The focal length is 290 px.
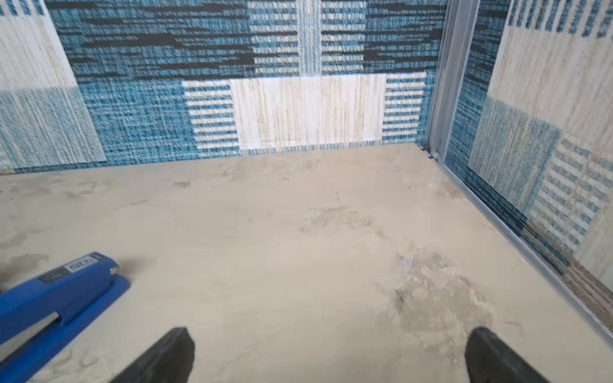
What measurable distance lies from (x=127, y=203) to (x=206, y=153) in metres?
0.157

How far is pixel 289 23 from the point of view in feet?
1.384

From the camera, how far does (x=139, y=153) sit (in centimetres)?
49.5

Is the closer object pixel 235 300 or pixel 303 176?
pixel 235 300

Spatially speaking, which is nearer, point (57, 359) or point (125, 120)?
point (57, 359)

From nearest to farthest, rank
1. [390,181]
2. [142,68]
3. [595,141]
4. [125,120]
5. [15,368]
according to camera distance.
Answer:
[15,368], [595,141], [390,181], [142,68], [125,120]

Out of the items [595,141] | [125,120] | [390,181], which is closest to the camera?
[595,141]

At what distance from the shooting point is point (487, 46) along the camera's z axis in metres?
0.379

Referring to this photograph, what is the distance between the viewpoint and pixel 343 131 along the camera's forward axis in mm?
510

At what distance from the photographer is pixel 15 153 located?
47.6 centimetres

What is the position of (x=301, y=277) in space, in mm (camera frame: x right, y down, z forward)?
(-3, 75, 272)

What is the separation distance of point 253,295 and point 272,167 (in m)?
0.217

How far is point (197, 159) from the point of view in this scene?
1.527 ft

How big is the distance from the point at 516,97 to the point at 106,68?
0.561m

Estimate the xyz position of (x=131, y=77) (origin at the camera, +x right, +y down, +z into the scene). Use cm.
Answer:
(-25.4, -15.8, 44.0)

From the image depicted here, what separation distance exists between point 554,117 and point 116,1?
556mm

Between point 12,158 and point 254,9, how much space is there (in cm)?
42.9

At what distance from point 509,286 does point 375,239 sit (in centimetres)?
12.9

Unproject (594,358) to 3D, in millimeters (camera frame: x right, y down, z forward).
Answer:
(213, 115, 197)

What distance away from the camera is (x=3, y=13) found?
393 millimetres

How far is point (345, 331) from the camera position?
8.92 inches

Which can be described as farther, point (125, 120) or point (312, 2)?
point (125, 120)

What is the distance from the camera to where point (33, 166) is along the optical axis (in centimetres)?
48.8
